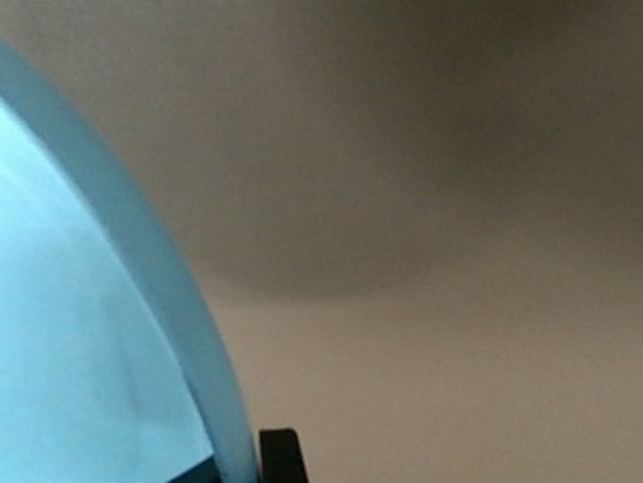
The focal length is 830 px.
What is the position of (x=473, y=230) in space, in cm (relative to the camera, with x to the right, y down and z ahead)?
(5.9, -0.5, 32.3)

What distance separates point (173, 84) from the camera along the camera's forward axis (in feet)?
1.10

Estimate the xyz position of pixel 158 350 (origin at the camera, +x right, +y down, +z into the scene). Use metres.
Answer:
(-0.033, 0.022, 0.170)

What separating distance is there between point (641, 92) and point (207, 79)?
163 millimetres

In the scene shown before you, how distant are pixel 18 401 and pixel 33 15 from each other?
0.19 metres

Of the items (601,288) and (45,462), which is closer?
(45,462)

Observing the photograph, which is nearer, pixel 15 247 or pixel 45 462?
pixel 15 247

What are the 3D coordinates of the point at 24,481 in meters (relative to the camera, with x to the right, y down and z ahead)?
(-0.078, 0.063, 0.220)

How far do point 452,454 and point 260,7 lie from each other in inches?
9.52

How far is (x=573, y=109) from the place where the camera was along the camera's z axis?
0.27 metres

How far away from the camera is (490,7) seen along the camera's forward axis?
0.26 metres

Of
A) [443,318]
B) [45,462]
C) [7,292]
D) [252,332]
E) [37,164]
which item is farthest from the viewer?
[252,332]

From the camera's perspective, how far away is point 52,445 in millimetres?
211

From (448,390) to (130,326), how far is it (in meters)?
0.24

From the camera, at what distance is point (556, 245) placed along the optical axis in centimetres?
31.2

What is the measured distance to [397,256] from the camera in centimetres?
34.8

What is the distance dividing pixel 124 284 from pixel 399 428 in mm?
278

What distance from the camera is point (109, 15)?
32.4 cm

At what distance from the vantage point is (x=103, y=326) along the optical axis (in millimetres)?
178

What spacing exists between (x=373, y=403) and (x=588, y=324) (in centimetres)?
12.5

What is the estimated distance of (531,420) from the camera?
0.38m

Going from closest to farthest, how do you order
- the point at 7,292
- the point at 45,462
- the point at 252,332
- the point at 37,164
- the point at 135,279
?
the point at 135,279 < the point at 37,164 < the point at 7,292 < the point at 45,462 < the point at 252,332
